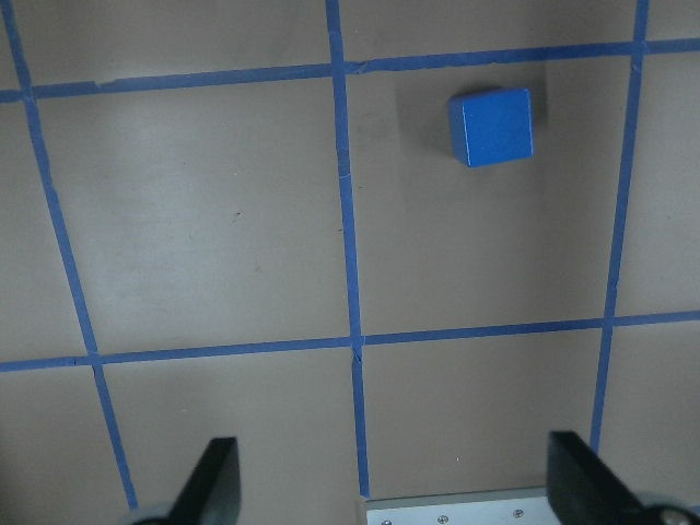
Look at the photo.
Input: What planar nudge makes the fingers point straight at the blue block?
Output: 0.086 m to the right and 0.138 m up to line up with the blue block.
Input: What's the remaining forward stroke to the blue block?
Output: Looks like 0.219 m.
